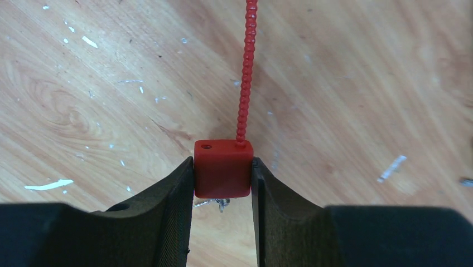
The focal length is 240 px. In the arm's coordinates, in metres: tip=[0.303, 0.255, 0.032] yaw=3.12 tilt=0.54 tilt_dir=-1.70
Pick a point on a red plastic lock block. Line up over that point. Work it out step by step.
Red plastic lock block: at (222, 159)
Where the gripper would land: (224, 163)
Gap right in the picture ≈ -0.001 m
Gap up in the picture ≈ 0.011 m
Picture right, in the arm's axes = (cos(yaw), sin(yaw)) = (cos(3.12), sin(3.12)) = (-1.000, 0.022)
Picture up, in the arm's axes = (-sin(yaw), cos(yaw)) = (-0.022, -1.000)
Move = gap right × picture right + gap up × picture up = -0.001 × (-1.000, 0.022) + 0.011 × (-0.022, -1.000) = (0.001, -0.011) m
Goal = tip + move = (0.303, 0.255) + (0.001, -0.011) = (0.304, 0.244) m
Length of the move = √(0.001² + (-0.011)²) = 0.011 m
Lined up before moving (within 0.02 m)? 0.011 < 0.02, so yes
